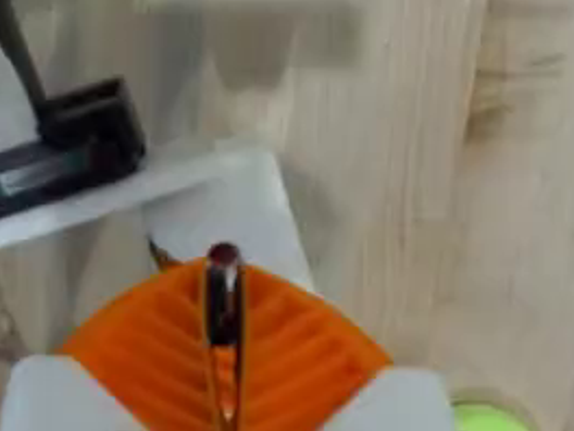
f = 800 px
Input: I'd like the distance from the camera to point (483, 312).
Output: Maybe 44.5cm.
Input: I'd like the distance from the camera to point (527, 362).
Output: Maybe 45.6cm.
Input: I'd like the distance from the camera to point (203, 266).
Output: Maybe 18.6cm.
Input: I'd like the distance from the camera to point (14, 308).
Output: Maybe 40.1cm.
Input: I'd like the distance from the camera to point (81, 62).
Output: Maybe 38.0cm.
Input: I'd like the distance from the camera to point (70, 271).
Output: Maybe 40.2cm.
